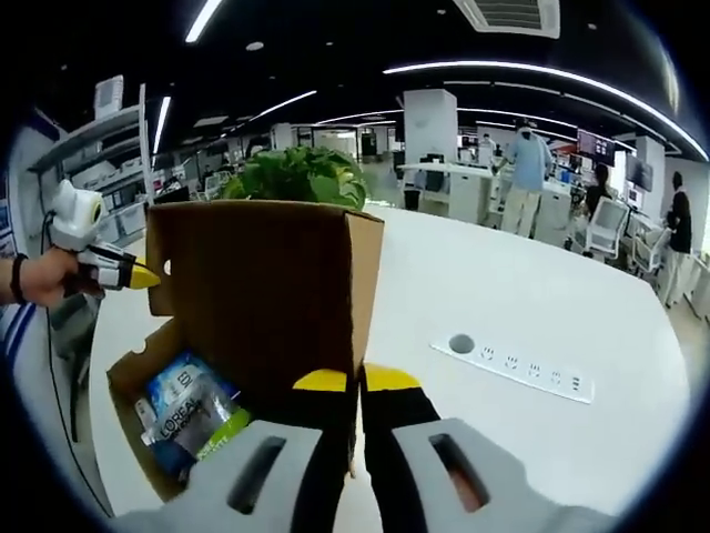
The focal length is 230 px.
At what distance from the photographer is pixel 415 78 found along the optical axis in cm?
364.7

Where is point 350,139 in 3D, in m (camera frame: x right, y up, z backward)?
(-0.153, 3.119, -5.315)

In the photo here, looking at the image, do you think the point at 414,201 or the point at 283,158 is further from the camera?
the point at 414,201

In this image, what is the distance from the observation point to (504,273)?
0.478 metres

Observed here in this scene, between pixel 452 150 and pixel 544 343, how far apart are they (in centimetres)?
520.1

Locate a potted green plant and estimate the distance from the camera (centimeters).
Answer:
(300, 176), 45.9 centimeters

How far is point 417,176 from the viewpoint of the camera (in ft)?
13.489

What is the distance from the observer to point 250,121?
15.408 ft

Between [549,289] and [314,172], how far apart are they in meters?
0.603

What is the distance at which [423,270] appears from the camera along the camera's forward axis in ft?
1.702

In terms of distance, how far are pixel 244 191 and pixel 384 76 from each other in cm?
493.8

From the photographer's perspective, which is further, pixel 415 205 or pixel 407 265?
pixel 415 205

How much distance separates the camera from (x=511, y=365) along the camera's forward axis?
0.262 meters

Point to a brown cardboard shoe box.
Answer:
(133,389)

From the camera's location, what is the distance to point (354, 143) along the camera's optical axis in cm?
536.2

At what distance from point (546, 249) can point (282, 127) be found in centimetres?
620.2

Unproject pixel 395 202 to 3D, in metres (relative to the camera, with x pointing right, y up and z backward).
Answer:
(0.706, 1.085, -4.060)

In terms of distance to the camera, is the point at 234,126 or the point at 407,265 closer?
the point at 407,265

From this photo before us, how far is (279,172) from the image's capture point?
0.430 metres

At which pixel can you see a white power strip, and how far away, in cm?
(521,366), 25.6 cm
